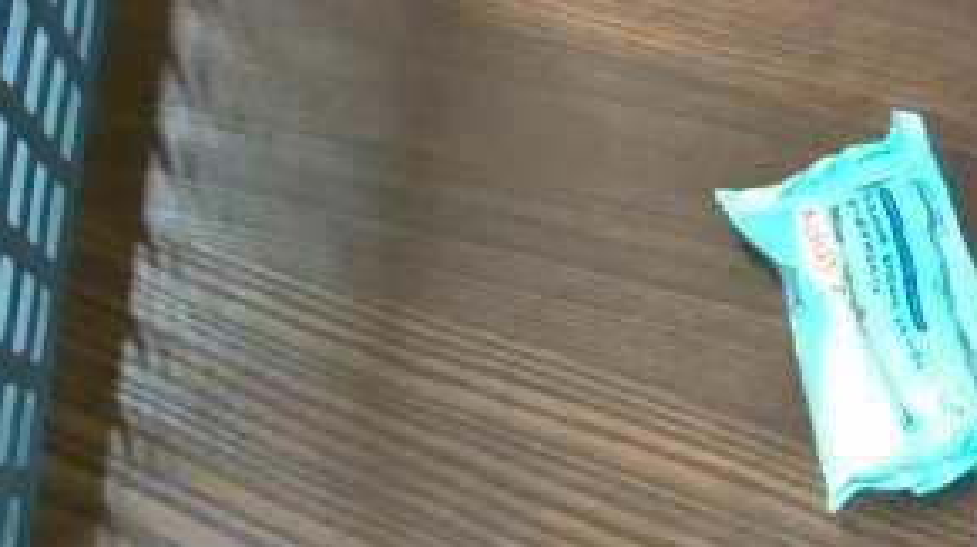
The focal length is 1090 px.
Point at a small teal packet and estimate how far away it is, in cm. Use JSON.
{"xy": [857, 233], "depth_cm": 36.2}
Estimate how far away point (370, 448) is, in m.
0.408
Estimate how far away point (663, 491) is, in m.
0.394
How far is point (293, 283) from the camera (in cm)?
42.1
